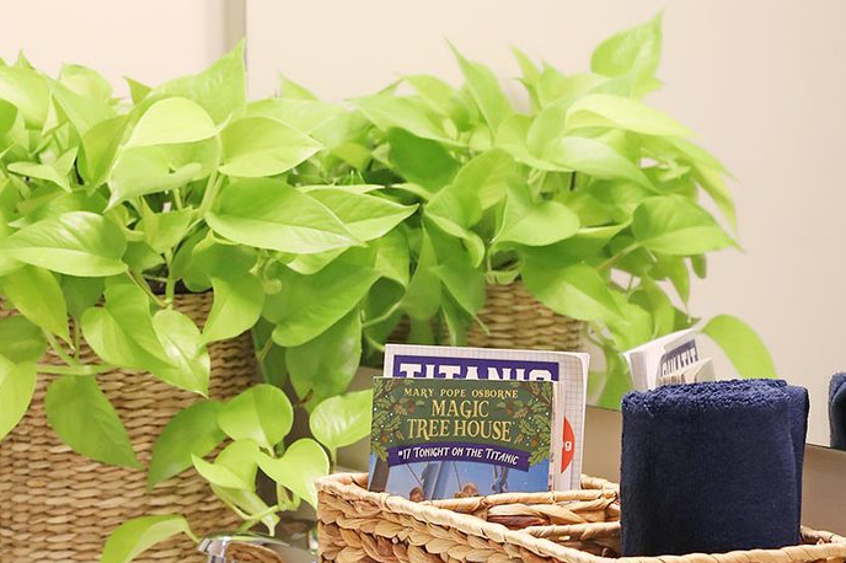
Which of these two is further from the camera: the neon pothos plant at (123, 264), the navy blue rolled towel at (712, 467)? The neon pothos plant.
